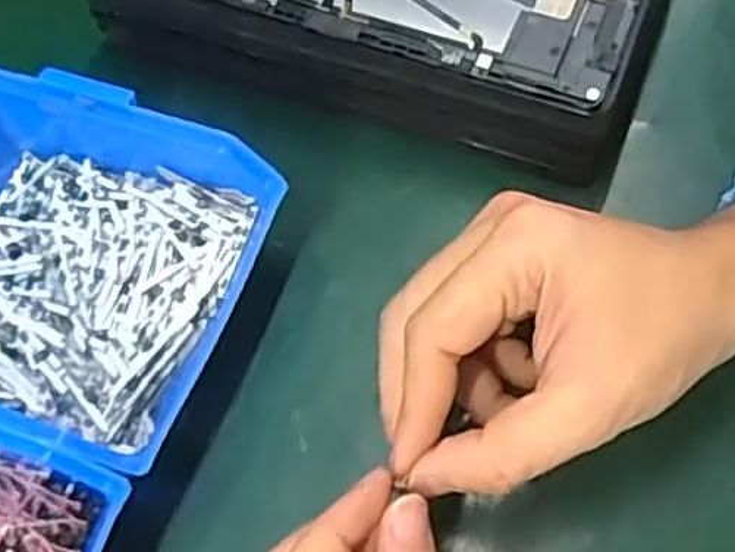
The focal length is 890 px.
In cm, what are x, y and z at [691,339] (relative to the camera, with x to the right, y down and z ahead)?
(10.0, 2.0, 26.7)

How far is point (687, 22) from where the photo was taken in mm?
406

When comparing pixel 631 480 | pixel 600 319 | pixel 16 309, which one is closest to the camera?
pixel 600 319

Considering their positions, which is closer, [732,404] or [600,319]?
[600,319]

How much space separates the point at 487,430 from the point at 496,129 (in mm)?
143

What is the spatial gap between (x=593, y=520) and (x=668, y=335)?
0.096 m

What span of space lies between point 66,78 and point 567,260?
0.207 meters

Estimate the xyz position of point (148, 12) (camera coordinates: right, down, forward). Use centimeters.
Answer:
(-9.4, -11.5, 39.7)

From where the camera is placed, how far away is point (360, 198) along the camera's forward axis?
0.388m

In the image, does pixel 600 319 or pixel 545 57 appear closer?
pixel 600 319

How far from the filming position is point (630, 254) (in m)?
0.263

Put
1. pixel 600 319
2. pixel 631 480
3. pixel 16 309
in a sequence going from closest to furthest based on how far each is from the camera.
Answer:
pixel 600 319, pixel 631 480, pixel 16 309

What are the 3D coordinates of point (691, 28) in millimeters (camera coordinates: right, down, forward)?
(154, -118, 404)

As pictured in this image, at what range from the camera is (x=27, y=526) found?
1.048 ft

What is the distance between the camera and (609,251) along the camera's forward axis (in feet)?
0.859

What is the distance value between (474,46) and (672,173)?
0.344 ft

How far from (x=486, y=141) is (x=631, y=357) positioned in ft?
0.468

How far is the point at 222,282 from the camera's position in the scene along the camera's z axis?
353 millimetres

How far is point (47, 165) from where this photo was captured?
1.279 ft

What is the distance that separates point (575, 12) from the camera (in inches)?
13.59

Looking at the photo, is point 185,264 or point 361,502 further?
point 185,264

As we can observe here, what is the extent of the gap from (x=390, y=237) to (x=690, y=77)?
0.521ft

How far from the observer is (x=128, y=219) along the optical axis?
14.57 inches
